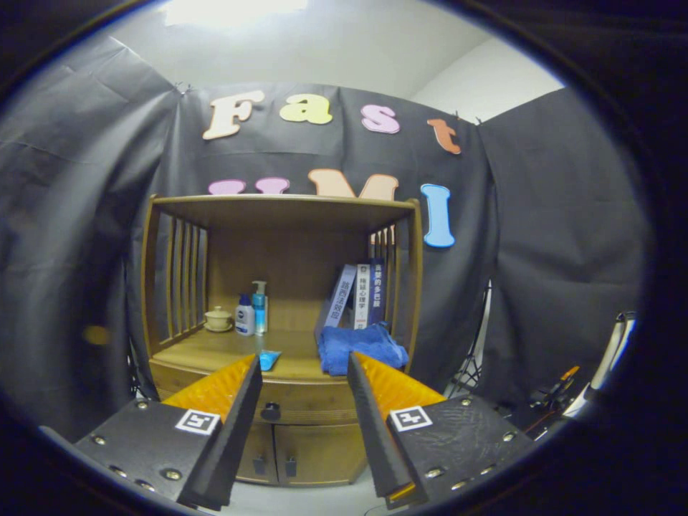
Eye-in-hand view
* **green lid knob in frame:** NO
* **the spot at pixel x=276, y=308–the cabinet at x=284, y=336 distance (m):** 0.118
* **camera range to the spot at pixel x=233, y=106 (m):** 0.809
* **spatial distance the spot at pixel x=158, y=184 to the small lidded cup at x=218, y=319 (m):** 0.672
